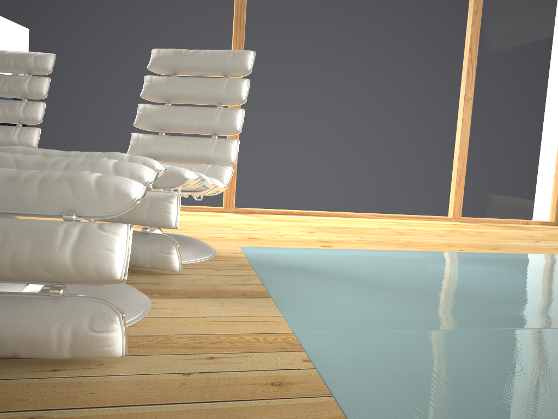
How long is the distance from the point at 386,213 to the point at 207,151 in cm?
203

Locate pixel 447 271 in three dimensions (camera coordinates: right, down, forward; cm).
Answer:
(74, 34, 211)

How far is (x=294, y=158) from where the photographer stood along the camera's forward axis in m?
3.67

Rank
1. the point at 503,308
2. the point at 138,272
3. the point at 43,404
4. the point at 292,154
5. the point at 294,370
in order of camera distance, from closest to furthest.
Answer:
the point at 43,404 → the point at 294,370 → the point at 503,308 → the point at 138,272 → the point at 292,154

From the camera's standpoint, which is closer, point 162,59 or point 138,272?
point 138,272

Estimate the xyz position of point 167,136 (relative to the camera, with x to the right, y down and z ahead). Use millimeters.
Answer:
(-545, -286, 2349)

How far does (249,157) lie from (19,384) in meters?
2.77

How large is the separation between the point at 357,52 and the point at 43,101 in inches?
89.7

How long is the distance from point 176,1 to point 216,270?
7.50 feet

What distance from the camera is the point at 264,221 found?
129 inches

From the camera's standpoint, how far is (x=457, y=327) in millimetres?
1406

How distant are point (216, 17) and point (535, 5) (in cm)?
262

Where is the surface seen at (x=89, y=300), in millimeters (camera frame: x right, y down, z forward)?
(-393, 219, 999)

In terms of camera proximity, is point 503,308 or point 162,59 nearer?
point 503,308

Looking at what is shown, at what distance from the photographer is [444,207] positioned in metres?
3.97

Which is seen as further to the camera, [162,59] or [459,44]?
[459,44]

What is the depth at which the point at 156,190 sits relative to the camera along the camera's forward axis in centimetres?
205

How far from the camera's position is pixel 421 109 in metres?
3.84

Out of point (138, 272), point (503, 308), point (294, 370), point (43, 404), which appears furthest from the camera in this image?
point (138, 272)

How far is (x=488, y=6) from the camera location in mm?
3874

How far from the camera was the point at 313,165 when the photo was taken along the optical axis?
3.70 meters

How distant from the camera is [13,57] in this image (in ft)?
9.29

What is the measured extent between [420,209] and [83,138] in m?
2.63
